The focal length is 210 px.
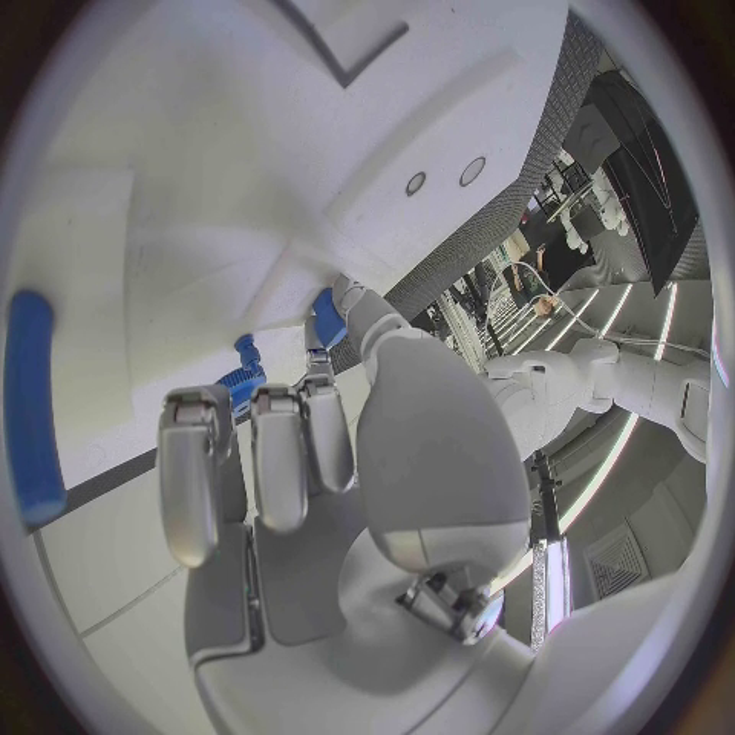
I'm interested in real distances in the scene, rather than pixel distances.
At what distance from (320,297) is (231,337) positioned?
62mm

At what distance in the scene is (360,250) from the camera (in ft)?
0.40

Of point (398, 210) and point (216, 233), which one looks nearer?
point (216, 233)

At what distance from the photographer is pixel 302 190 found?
0.07 meters

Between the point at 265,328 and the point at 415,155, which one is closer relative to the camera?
the point at 415,155

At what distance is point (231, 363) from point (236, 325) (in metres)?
0.04

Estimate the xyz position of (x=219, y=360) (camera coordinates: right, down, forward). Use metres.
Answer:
(-0.099, -0.004, 0.126)

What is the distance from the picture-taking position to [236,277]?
0.266 ft

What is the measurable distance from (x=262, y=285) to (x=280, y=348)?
0.09 meters

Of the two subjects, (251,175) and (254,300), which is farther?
(254,300)

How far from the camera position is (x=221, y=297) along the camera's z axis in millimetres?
84

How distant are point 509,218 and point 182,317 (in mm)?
479

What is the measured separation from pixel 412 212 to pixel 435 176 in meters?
0.02

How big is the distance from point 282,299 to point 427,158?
10.3 centimetres

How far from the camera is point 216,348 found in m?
0.11

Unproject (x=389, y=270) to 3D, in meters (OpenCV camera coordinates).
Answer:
(0.026, -0.069, 0.174)

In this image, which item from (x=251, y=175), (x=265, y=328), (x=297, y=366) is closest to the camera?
(x=251, y=175)

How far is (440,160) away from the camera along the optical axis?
0.269ft

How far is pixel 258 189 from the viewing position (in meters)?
0.06

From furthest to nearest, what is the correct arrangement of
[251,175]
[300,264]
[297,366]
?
1. [297,366]
2. [300,264]
3. [251,175]

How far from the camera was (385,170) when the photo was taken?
76mm

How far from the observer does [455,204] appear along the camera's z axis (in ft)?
0.43

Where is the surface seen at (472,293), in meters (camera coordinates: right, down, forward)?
(0.401, -0.214, 0.660)
